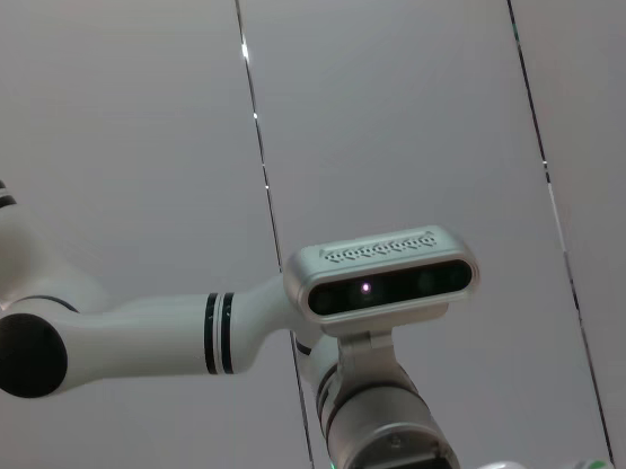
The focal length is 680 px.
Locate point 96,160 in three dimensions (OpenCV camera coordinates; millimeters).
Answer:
(-278, -95, 888)

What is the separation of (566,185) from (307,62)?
39.1 centimetres

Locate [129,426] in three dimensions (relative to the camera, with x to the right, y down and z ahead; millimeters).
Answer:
(-224, 235, 850)

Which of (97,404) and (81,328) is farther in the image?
(97,404)

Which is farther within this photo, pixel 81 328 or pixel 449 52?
pixel 449 52

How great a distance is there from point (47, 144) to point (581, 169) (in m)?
0.688

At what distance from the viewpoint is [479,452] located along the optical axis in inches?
35.59

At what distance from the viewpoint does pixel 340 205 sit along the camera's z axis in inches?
36.25

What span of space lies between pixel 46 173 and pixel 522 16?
678 millimetres

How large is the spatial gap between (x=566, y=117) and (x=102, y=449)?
72.3 centimetres

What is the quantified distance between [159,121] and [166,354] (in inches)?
19.41

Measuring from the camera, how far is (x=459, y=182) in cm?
94.4

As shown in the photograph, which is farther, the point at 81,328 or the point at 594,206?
the point at 594,206

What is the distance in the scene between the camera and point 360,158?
93.2 centimetres

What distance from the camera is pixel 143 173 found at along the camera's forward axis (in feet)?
2.930

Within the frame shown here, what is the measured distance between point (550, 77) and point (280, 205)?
40.5 cm

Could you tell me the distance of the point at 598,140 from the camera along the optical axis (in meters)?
0.847

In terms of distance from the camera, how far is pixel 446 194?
940 millimetres

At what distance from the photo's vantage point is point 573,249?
0.931m

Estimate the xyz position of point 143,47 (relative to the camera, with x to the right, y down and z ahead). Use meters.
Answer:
(-0.225, -0.249, 0.915)

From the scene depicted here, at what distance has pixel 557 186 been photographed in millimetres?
944
